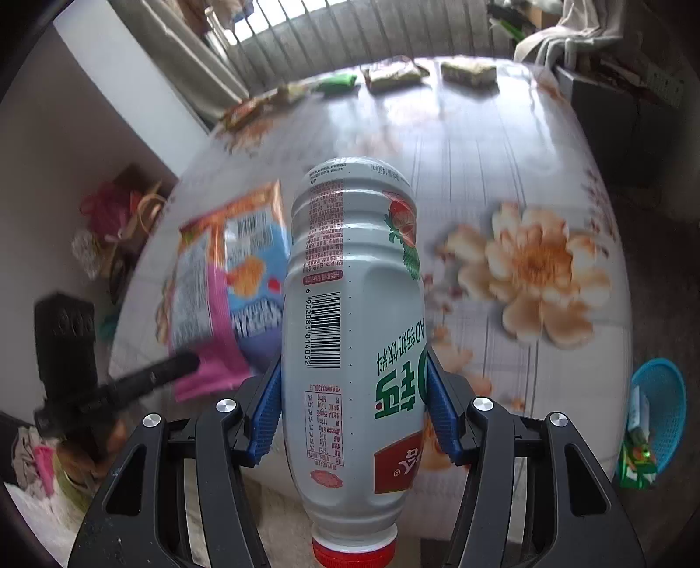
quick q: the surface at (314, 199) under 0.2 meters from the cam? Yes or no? Yes.
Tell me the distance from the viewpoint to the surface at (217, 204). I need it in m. The camera is 0.292 meters from the surface at (217, 204).
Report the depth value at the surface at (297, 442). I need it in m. Somewhere near 0.084 meters.
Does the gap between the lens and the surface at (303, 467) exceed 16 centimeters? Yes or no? No.
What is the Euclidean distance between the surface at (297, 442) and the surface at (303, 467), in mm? Straight line: 11 millimeters.
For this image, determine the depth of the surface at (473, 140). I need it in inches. Approximately 8.0 inches.
